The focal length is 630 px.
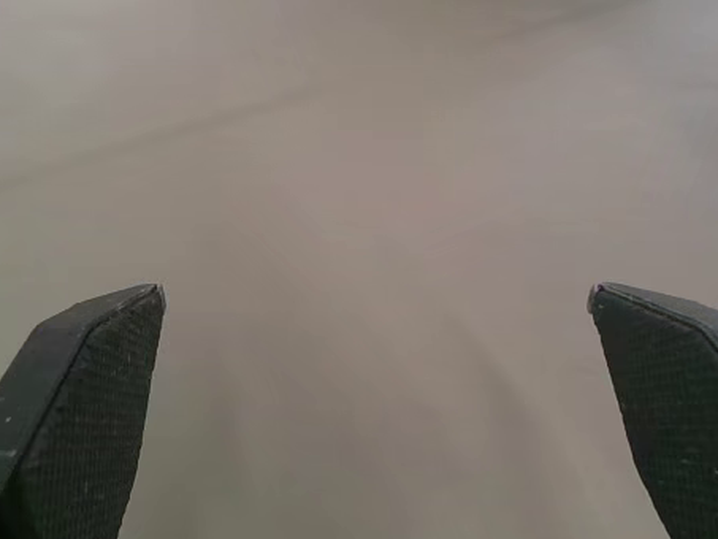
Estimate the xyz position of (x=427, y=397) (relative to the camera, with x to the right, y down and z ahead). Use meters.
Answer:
(0.017, 0.031, 0.155)

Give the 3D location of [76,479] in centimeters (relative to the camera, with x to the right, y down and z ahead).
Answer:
(-3.0, 2.3, 6.5)

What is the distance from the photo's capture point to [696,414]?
0.075 metres

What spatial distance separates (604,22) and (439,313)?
186mm

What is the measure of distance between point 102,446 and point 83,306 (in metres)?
0.021

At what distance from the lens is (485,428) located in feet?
0.473

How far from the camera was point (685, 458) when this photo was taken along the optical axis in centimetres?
7.7

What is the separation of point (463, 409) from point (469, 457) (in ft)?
0.050

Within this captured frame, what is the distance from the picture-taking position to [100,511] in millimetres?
70

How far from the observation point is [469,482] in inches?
5.13

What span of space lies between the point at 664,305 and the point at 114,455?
0.074m

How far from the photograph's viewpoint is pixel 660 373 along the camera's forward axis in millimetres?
83

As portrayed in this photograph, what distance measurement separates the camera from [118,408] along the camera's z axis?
0.253 ft

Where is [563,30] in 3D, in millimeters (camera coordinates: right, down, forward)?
(90, -106, 282)

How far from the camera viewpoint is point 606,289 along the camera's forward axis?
0.099 m

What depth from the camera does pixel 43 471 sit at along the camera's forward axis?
5.8cm
